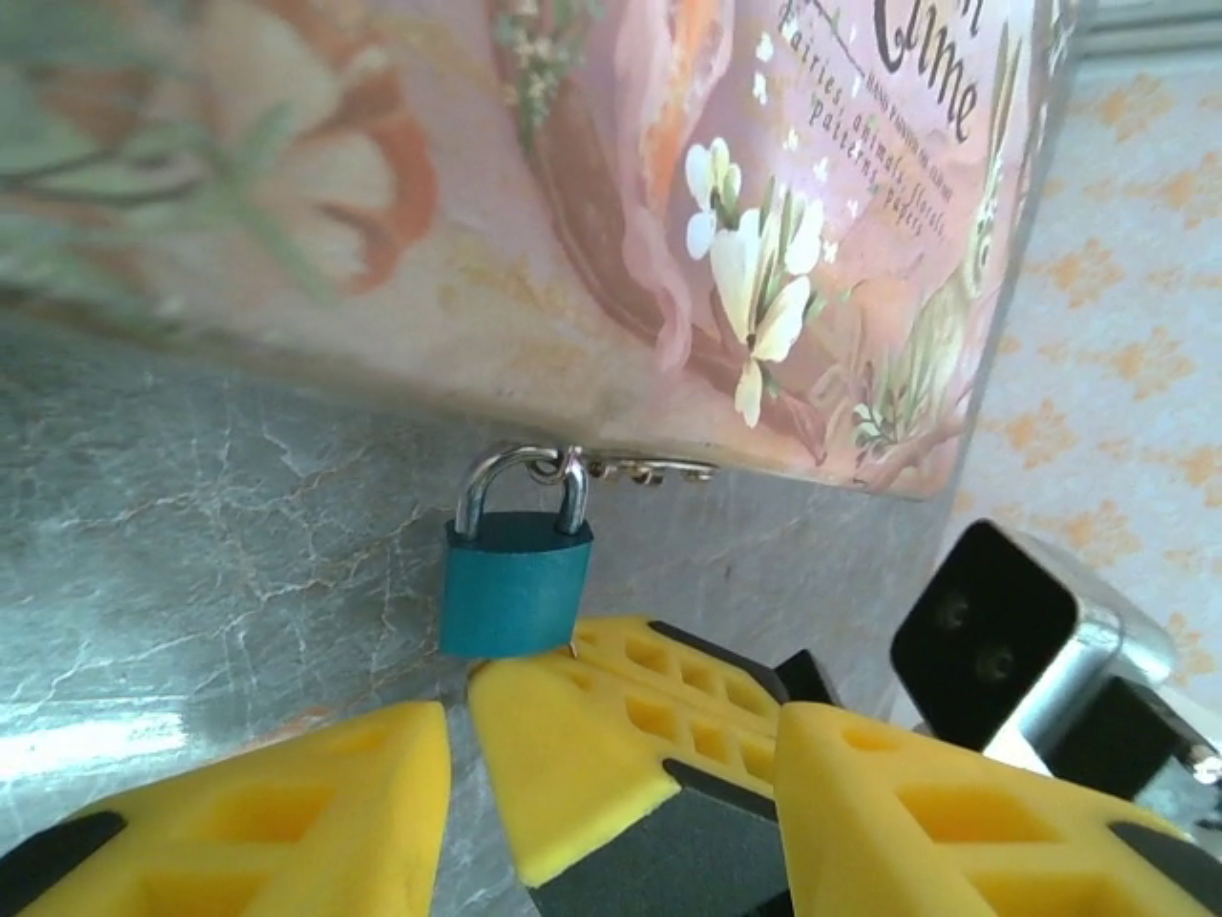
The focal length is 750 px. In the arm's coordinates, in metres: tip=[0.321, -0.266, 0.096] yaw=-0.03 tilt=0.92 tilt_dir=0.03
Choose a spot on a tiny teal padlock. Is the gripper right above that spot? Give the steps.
Tiny teal padlock: at (516, 564)
Spot straight below the gripper: (260, 543)
Gap right in the picture ≈ 0.017 m
Gap up in the picture ≈ 0.007 m, ignoring height (the point only appears below the landing spot because of the viewpoint)
Picture right, in the arm's axes = (cos(yaw), sin(yaw)) = (cos(-0.03), sin(-0.03)) = (1.000, -0.030)
Picture up, in the arm's axes = (-sin(yaw), cos(yaw)) = (0.030, 1.000)
Move = gap right × picture right + gap up × picture up = 0.017 × (1.000, -0.030) + 0.007 × (0.030, 1.000) = (0.017, 0.006) m
New position = tip + move = (0.321, -0.266) + (0.017, 0.006) = (0.338, -0.260) m
Distance to move = √(0.017² + 0.006²) = 0.018 m
Lined up (within 0.02 m)? 0.018 < 0.02, so yes
